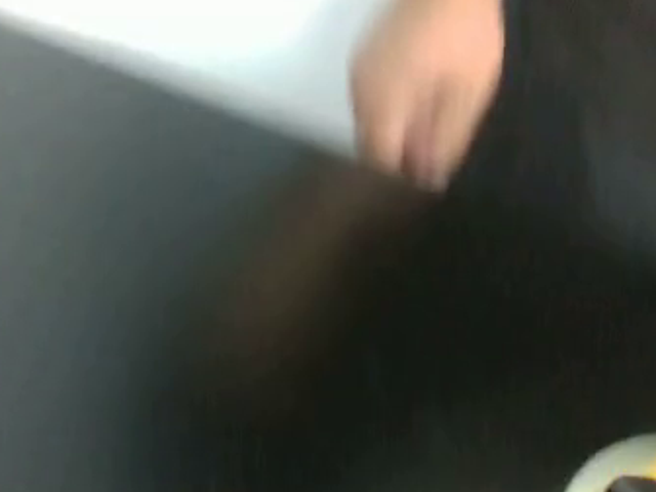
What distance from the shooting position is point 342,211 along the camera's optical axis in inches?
21.82

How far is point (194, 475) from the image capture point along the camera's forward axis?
402 mm

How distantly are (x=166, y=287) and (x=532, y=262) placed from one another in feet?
0.644

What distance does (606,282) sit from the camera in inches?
23.21

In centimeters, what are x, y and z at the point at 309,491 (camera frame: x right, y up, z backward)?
(-0.6, -8.7, -41.6)

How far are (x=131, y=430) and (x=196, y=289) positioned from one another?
0.274 ft

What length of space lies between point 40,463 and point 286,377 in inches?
4.31

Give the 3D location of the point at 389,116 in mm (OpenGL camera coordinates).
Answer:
(30, 64, -591)

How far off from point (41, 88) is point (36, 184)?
7.1cm

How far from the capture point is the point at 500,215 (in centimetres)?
60.2

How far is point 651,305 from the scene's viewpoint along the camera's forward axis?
1.926ft

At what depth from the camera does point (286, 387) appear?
45.2cm

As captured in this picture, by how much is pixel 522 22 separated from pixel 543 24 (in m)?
0.017

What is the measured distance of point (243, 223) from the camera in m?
0.519

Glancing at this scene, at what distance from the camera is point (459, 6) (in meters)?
0.576

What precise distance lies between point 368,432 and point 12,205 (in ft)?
0.552

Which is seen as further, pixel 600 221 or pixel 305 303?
pixel 600 221

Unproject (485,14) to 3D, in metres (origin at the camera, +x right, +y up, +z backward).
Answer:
(0.074, 0.110, -0.581)

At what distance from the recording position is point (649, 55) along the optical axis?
2.171 ft

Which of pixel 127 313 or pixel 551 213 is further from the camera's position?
pixel 551 213
